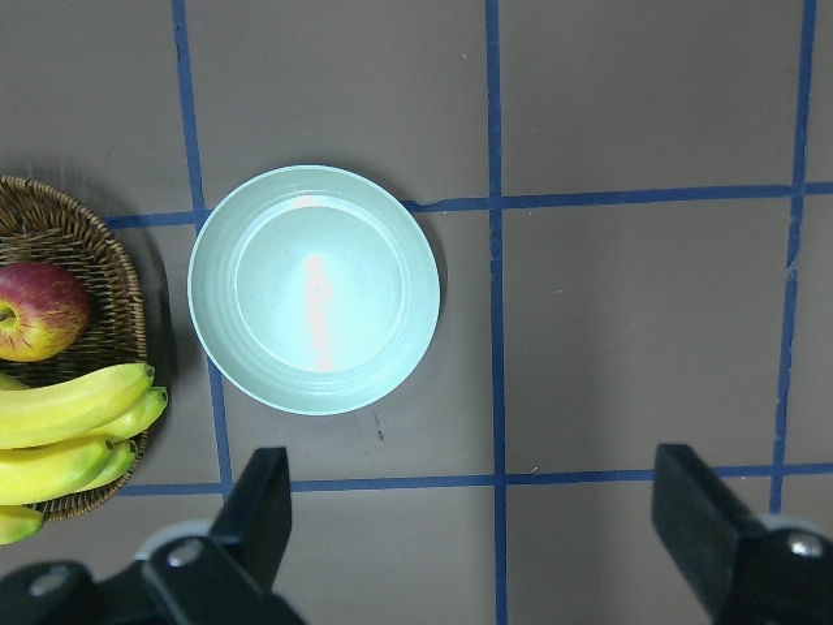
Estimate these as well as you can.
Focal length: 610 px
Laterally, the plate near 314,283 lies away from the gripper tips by 11.0 centimetres left.
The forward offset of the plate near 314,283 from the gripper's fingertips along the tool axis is 33.7 centimetres.
